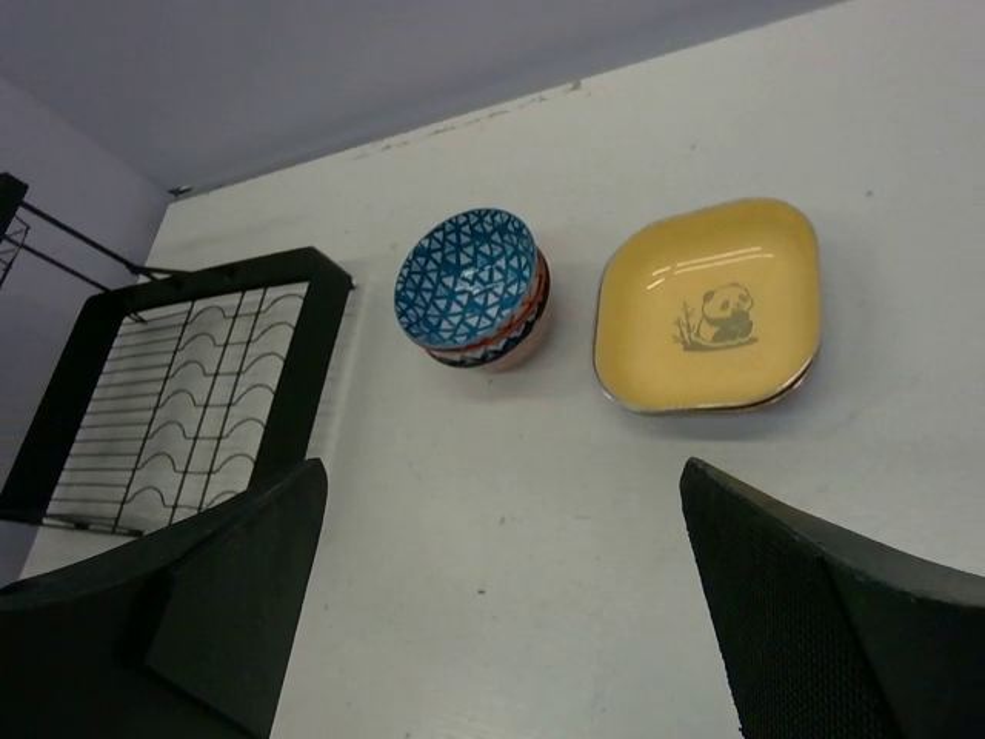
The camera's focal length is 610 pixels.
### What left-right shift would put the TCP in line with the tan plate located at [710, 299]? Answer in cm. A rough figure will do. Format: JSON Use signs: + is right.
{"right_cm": 14}

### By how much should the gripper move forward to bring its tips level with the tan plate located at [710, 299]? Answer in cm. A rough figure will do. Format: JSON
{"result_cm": 23}

